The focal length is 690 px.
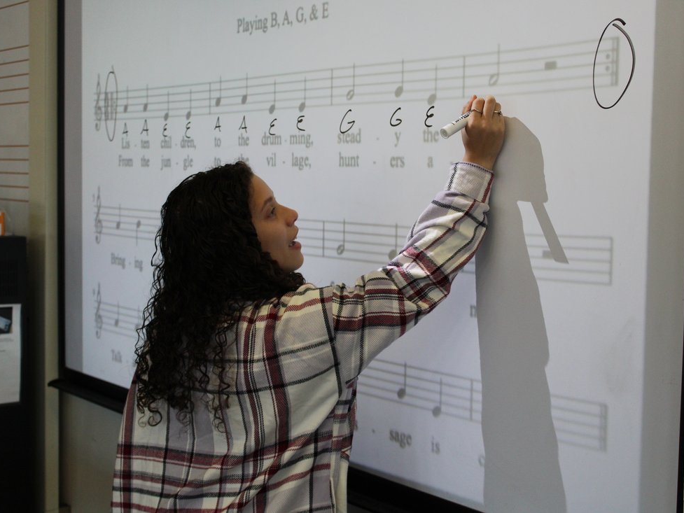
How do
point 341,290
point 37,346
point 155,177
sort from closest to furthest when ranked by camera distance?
point 341,290 < point 155,177 < point 37,346

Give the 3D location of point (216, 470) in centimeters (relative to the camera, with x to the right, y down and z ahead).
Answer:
(-20, 34, 109)

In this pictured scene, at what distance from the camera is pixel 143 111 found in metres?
1.83

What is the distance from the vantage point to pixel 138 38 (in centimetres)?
183

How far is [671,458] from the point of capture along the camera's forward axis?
961 mm

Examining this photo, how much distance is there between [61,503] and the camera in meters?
2.24

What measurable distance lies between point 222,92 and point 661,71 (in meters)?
0.98

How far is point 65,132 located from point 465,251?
1.52 meters

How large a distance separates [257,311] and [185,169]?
748 millimetres

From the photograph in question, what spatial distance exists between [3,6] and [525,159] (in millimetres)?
1972

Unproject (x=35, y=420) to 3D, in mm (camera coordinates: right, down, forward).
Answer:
(-992, 530, 2225)

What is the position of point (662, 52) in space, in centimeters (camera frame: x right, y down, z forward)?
(44, -28, 95)

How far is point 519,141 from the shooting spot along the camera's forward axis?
1.10 meters

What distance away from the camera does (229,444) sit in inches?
43.2

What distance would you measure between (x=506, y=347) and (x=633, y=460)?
250 mm

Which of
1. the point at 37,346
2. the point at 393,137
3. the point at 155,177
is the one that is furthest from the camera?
the point at 37,346

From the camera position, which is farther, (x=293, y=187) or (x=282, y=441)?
(x=293, y=187)

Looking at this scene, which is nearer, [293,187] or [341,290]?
[341,290]

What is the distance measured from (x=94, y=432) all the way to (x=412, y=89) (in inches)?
57.9

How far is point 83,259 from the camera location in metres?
2.07

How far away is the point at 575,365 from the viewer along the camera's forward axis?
1.05 m

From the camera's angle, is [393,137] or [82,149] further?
[82,149]

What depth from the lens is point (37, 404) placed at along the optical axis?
2.24 metres
